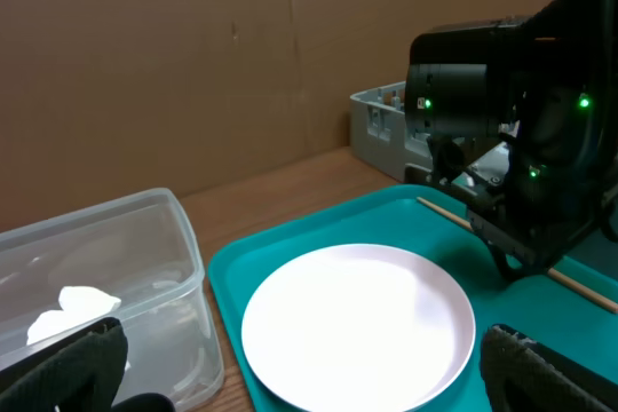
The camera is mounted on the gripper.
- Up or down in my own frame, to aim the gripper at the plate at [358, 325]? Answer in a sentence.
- Shift down.
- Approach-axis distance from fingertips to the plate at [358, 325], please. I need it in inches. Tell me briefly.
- About 6.6 inches, forward only.
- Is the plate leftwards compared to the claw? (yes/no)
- No
